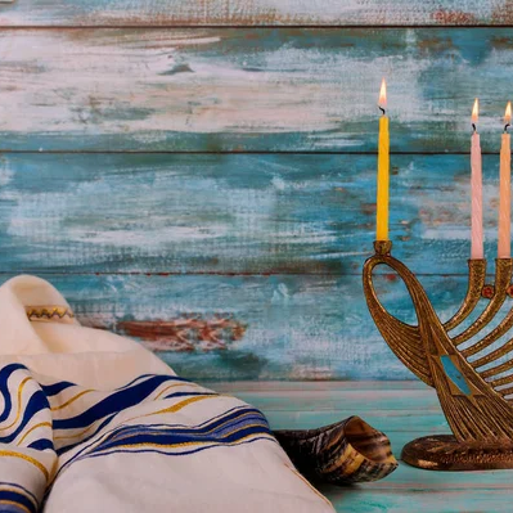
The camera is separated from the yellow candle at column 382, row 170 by 0.70 m.
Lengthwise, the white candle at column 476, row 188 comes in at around 0.10 m.
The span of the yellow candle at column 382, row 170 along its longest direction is 0.10 m.
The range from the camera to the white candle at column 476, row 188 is 0.71 m.
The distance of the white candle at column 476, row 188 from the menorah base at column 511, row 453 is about 0.16 m.
